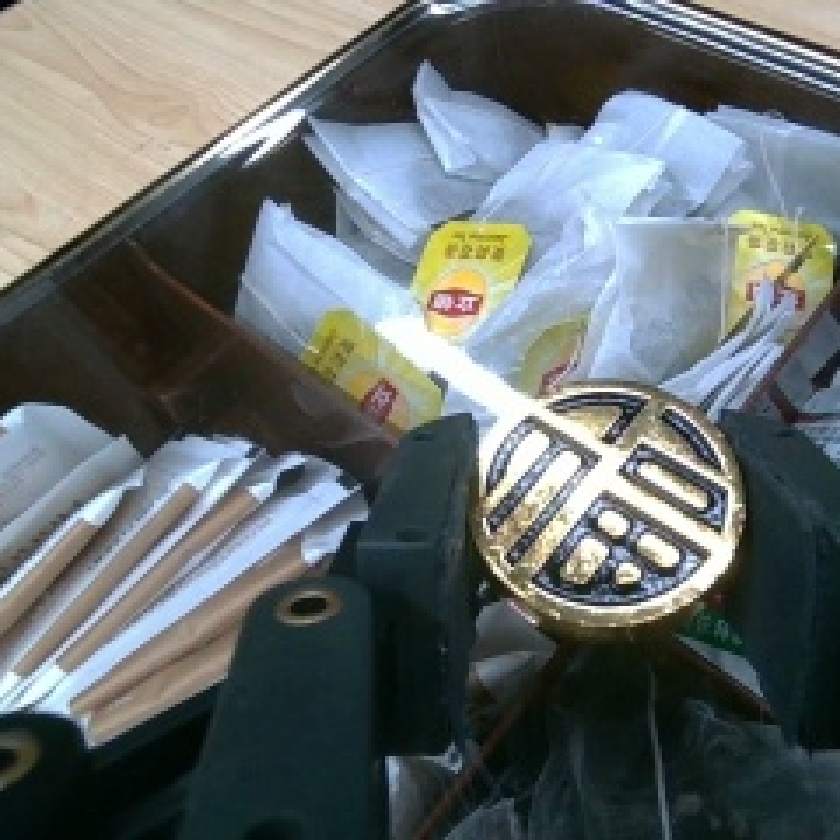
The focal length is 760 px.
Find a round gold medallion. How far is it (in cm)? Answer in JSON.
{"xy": [607, 530], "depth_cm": 8.5}
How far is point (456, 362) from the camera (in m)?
0.144
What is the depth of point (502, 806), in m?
0.099
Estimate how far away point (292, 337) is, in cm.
16.5
